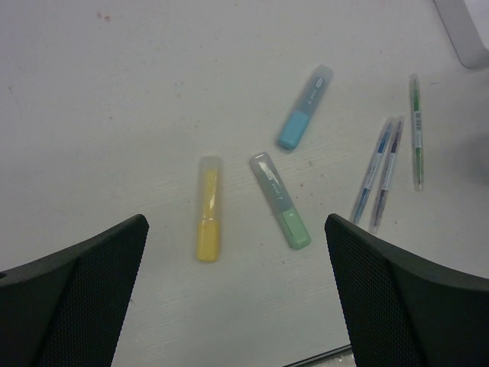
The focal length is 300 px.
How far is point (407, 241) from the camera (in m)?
0.354
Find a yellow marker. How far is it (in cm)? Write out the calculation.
Position in the image: (209, 214)
Edge pixels: (208, 157), (208, 261)
Apparent span = 261 - 157 = 104 px
Actual span ≈ 12.0 cm
Distance = focal length · actual span / apparent span = 300 · 12.0 / 104 = 34.6 cm
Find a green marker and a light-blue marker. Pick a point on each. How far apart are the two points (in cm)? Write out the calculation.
Green marker: at (413, 78), depth ≈ 38.8 cm
Light-blue marker: at (296, 125), depth ≈ 34.9 cm
Difference across the image ≈ 17.7 cm
Depth difference = 38.8 - 34.9 = 3.9 cm
Total distance = √(difference across the image² + depth difference²) = √(17.7² + 3.9²) = 18.1 cm
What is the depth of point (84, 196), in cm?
33.5
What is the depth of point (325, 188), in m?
0.357
